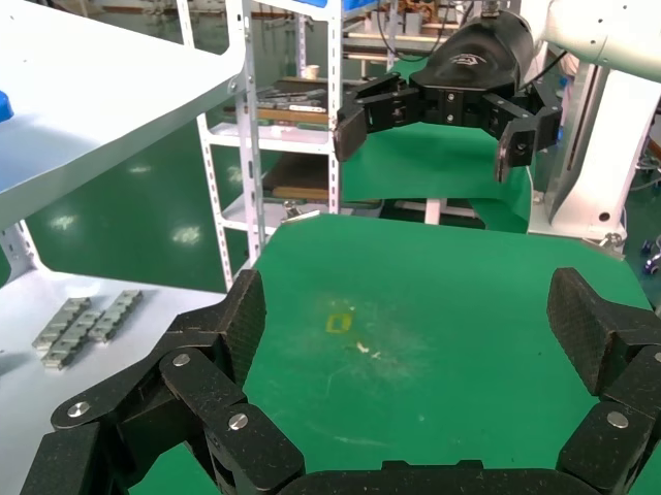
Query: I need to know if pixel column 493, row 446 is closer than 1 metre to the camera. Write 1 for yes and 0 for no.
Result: 1
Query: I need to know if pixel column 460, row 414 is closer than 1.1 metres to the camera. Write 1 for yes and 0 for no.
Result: 1
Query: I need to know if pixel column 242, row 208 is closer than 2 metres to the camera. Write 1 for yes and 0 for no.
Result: 1
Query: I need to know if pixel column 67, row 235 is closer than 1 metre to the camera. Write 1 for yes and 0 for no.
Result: 0
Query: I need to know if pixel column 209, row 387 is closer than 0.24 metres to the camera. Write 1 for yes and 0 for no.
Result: 1
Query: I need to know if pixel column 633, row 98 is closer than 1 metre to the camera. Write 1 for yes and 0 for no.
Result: 0
